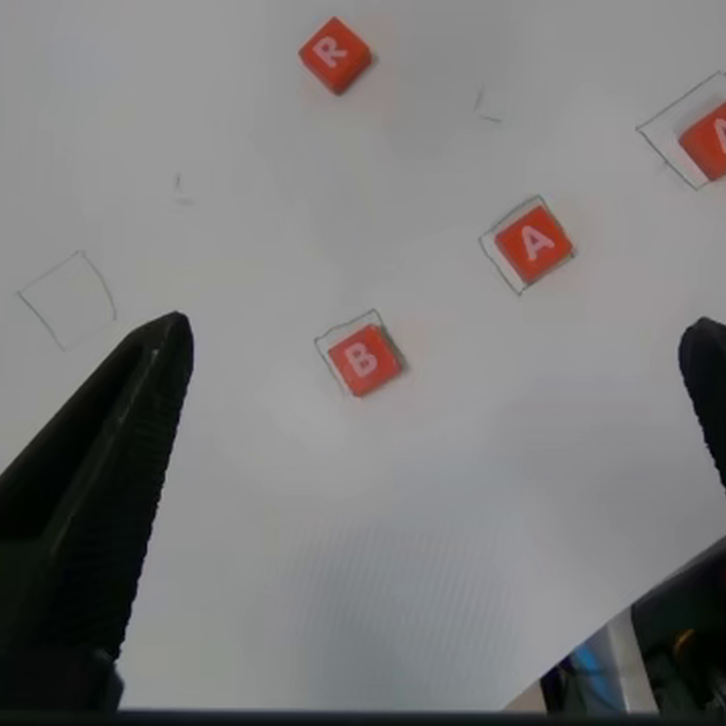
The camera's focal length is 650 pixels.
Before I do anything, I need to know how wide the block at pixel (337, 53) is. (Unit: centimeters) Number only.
3
